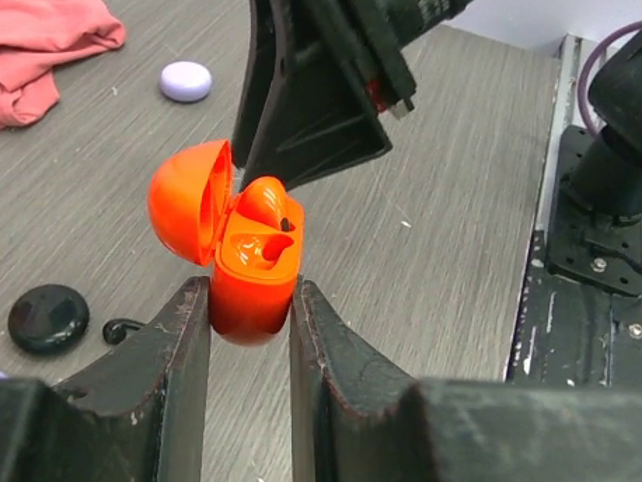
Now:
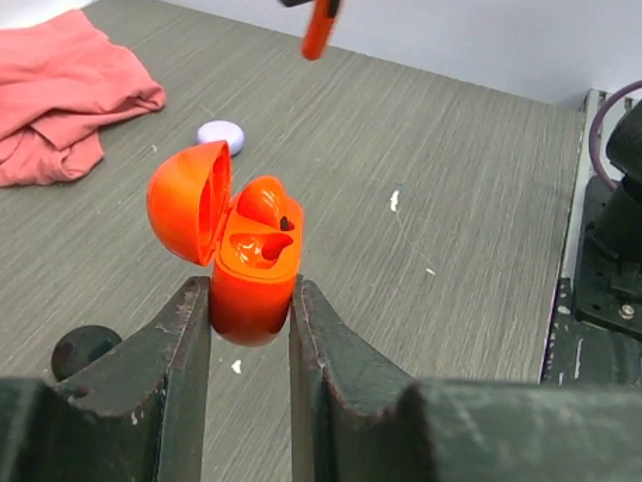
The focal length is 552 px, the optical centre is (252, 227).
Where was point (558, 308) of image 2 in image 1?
[532, 262]
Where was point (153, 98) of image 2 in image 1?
[112, 35]
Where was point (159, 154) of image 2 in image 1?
[119, 97]
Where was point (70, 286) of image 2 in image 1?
[26, 241]
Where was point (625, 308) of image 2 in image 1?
[597, 262]
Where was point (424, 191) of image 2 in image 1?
[399, 139]
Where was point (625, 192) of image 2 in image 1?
[604, 142]
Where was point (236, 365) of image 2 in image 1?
hidden
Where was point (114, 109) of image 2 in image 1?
[69, 47]
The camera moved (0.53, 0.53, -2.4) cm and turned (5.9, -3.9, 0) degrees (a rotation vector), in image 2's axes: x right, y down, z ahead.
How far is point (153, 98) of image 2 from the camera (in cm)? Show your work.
Match in image 1: (112, 35)
Lens distortion: small
With the camera's turn undone = (112, 35) rotated by (-5.9, 3.9, 0) degrees = (155, 99)
Disparity in x = 155 - 153 = 2 px, too small to triangulate
Depth by eye ≈ 61.1 cm
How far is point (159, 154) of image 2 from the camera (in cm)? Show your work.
Match in image 1: (119, 97)
Lens distortion: small
With the camera's turn undone = (119, 97) rotated by (-5.9, 3.9, 0) degrees = (160, 157)
Disparity in y = 157 - 154 = 3 px, too small to triangulate
Depth by eye ≈ 55.9 cm
